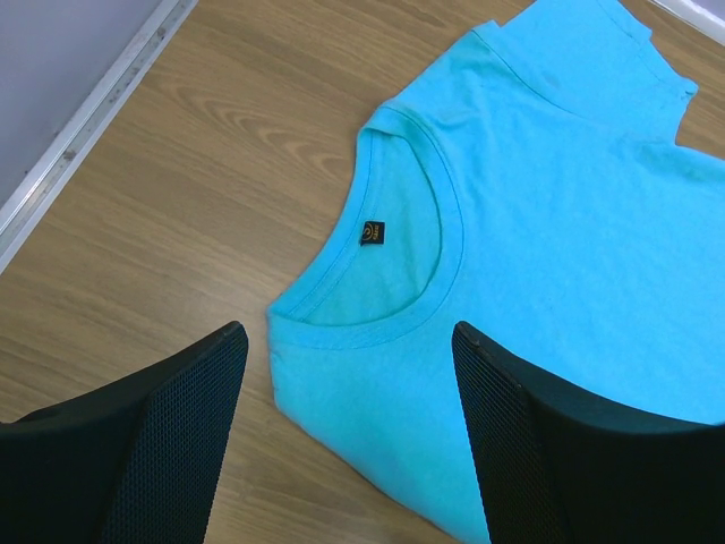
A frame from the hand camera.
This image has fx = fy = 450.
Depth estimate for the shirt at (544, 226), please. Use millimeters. 354
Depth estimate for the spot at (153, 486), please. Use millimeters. 86
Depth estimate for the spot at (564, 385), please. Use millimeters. 91
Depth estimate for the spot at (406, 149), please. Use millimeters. 343
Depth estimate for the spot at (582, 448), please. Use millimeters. 61
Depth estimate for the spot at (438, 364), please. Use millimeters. 314
